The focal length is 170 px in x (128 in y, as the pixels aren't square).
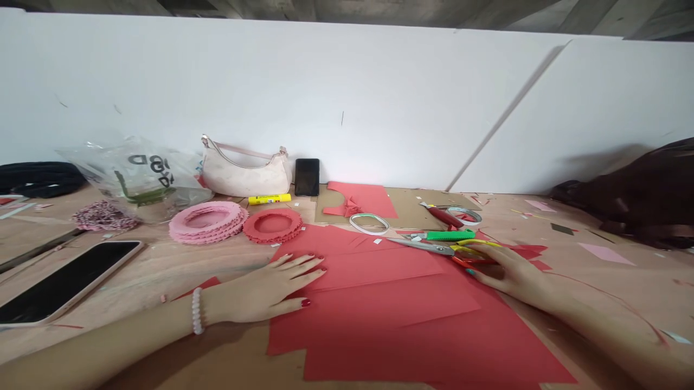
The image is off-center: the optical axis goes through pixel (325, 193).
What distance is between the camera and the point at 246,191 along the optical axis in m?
0.489

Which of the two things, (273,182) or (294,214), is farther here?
(273,182)

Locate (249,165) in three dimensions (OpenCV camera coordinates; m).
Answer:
(-0.247, -0.122, 0.552)

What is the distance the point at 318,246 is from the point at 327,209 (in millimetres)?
142

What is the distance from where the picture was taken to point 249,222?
38.9cm

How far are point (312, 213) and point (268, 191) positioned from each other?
6.02 inches

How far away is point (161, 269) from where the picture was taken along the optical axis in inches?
11.41

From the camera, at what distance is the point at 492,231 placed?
43.2cm

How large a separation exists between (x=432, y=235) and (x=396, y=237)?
8.7 centimetres

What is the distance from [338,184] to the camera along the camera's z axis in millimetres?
595

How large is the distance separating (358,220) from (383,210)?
0.330 ft

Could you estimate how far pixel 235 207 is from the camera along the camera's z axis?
0.416 metres

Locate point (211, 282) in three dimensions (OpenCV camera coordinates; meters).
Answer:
(-0.180, 0.187, 0.268)

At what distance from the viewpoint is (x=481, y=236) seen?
1.354 ft

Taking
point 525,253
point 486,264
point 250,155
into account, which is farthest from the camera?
point 250,155

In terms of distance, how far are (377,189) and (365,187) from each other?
4.4 centimetres

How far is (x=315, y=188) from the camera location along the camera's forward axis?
1.771 ft

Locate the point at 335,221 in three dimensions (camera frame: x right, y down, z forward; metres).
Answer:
(0.023, 0.094, 0.426)

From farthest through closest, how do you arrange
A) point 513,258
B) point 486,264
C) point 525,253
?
1. point 525,253
2. point 486,264
3. point 513,258

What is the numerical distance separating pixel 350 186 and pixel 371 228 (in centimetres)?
23.5

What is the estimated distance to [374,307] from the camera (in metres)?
0.243

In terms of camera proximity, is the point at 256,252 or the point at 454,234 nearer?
the point at 256,252

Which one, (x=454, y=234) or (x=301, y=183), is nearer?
(x=454, y=234)
